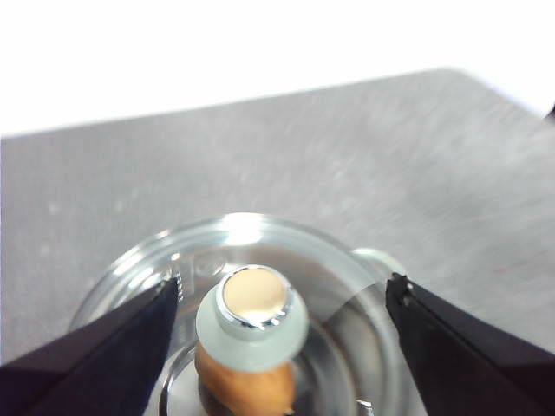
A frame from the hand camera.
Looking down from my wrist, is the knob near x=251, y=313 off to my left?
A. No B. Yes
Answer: B. Yes
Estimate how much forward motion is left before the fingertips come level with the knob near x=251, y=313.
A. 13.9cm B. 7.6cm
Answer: B. 7.6cm
